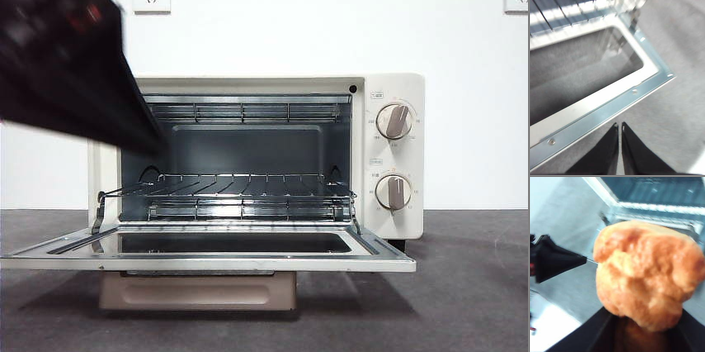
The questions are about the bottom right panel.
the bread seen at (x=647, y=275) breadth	4.6cm
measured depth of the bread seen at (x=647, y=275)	7.6cm
